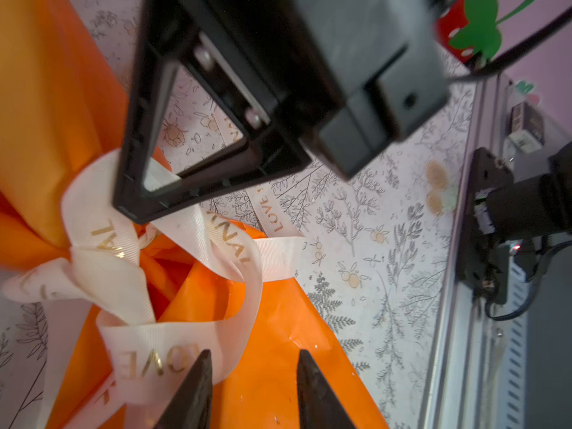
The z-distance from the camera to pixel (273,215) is 0.224m.
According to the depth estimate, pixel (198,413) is 0.065m from the camera.
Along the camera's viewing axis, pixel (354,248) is 0.253m out.
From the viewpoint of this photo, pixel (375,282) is 0.254m away.
